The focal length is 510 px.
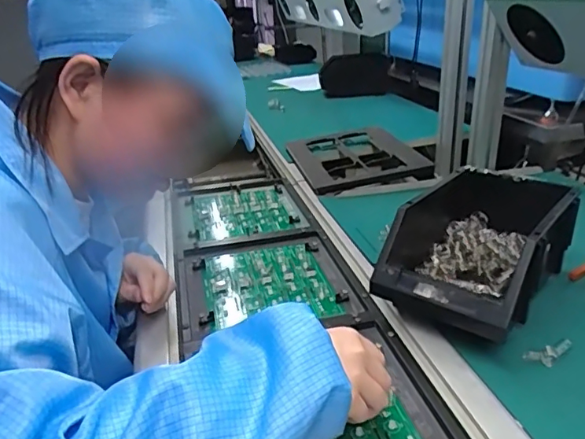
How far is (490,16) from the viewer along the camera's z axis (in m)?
0.92

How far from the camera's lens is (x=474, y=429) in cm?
44.6

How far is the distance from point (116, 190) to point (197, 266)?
0.660ft

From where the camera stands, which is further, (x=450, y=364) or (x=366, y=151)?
(x=366, y=151)

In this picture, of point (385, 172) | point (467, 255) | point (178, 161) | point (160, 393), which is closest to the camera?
point (160, 393)

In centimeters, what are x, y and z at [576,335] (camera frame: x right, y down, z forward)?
(30.1, 12.3, 55.2)

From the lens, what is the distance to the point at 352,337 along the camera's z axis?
1.433 feet

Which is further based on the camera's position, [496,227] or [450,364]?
[496,227]

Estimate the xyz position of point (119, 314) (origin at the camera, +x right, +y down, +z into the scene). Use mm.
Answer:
(-218, 120, 643)

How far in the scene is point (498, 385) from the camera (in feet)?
1.69

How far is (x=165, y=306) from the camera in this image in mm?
612

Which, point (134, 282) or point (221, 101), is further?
point (134, 282)

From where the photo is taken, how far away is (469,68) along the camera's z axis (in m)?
1.10

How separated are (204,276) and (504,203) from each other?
0.42 metres

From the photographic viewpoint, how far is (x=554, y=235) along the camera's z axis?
0.61 meters

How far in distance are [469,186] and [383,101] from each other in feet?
3.94

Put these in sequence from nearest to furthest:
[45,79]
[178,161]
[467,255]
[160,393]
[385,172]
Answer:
[160,393]
[45,79]
[178,161]
[467,255]
[385,172]

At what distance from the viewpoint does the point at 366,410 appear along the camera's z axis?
41.8cm

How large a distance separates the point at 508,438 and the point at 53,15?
55.5 cm

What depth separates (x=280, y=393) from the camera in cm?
35.6

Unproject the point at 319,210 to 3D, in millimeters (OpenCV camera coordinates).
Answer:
(46, -15, 876)

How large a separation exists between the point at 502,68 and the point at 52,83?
79.8 cm

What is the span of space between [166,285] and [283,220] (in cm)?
32.5
